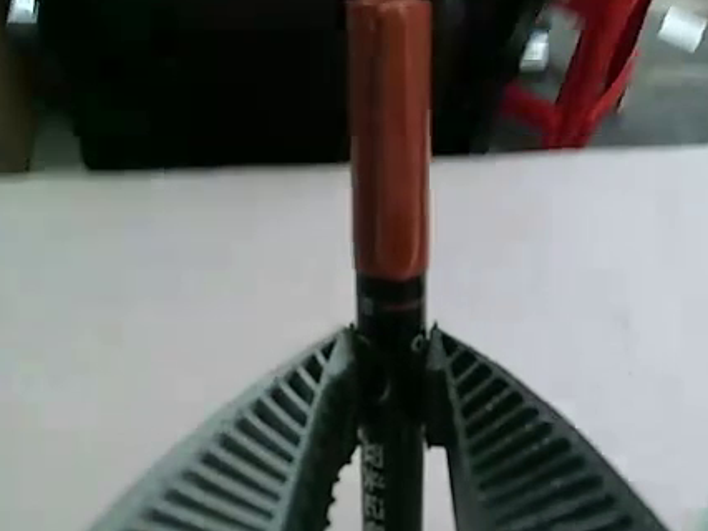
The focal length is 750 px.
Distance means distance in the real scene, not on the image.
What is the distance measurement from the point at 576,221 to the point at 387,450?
0.337 metres

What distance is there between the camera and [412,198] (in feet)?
0.384

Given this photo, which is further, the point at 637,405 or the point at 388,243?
the point at 637,405

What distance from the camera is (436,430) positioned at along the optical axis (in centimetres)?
11.7

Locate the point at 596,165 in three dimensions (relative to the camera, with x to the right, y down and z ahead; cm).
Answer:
(15.2, -6.3, 45.7)

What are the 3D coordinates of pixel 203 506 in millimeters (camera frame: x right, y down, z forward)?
(-18, 28, 93)

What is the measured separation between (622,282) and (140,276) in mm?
271

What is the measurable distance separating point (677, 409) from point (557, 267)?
3.88 inches

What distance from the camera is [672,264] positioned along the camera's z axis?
429 mm

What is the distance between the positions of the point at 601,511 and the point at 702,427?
0.342m

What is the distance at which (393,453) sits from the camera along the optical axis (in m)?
0.134

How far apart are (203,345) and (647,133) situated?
50.49 inches

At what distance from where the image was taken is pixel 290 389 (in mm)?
115

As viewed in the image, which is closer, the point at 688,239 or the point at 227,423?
the point at 227,423

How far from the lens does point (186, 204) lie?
441 mm

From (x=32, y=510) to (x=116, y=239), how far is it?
5.59 inches

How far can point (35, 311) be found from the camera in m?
0.413

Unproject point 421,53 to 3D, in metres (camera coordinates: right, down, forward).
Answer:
(0.010, -0.031, 0.109)

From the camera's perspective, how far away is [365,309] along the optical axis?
126mm

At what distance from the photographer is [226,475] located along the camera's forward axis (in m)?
0.098
